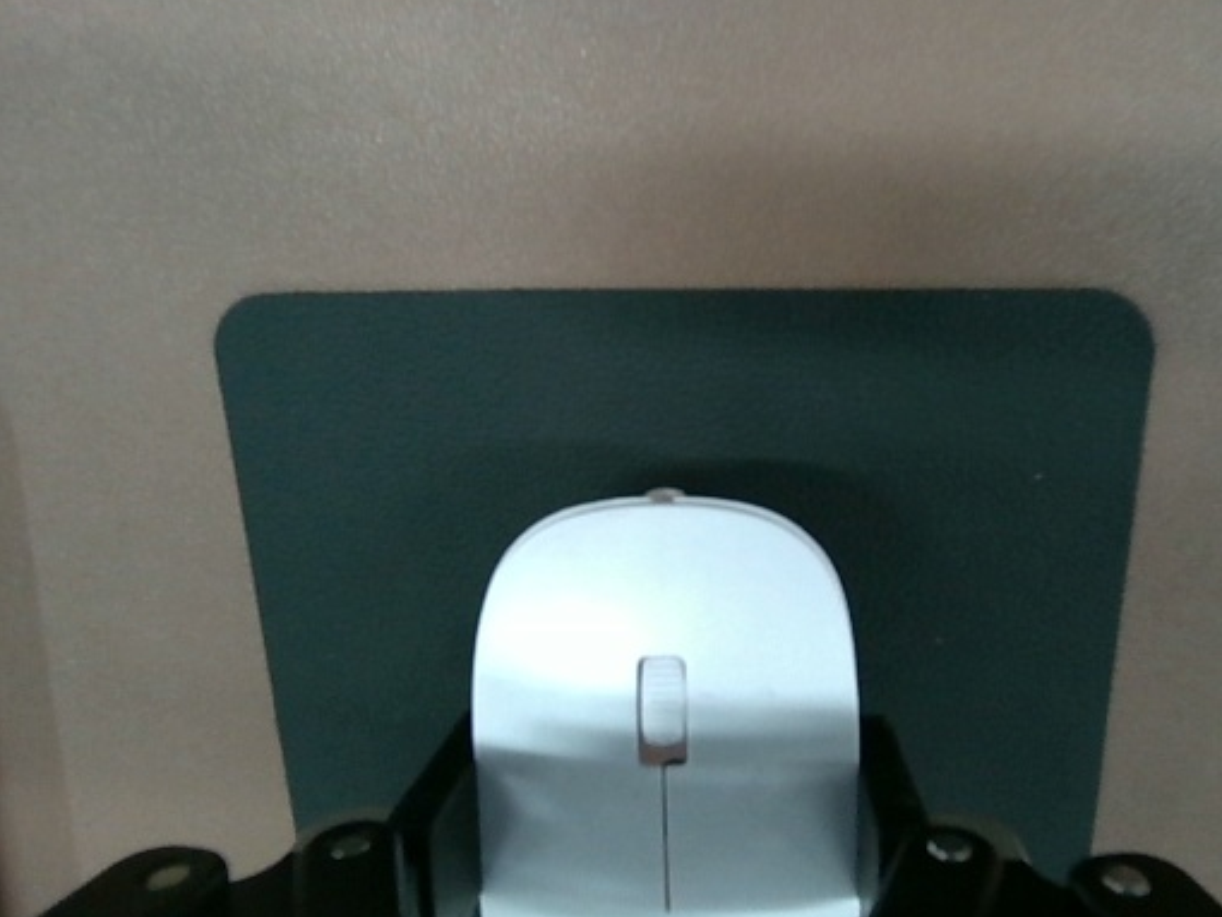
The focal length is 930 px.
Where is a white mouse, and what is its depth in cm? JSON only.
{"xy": [663, 706], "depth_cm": 14.0}
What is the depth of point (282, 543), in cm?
17.4
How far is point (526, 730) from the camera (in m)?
0.141
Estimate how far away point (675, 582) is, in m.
0.140
